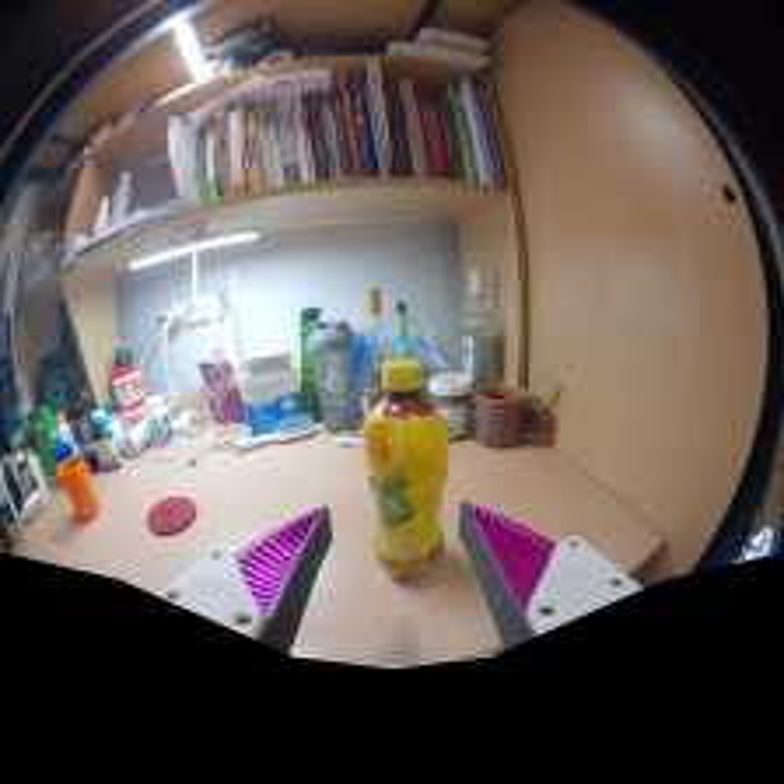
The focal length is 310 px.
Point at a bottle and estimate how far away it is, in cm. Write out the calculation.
Pixel: (404, 439)
Endpoints: (369, 469), (446, 469)
Size in the image = 446 - 369 = 77 px
Physical size ≈ 5.8 cm
Distance = focal length × physical size / size in the image = 310 × 5.8 / 77 = 23.4 cm
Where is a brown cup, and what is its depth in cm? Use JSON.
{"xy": [509, 418], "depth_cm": 50.0}
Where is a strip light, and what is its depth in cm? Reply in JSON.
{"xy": [243, 236], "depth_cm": 48.3}
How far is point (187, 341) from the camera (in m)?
0.750
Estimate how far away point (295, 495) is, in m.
0.407
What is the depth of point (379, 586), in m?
0.254
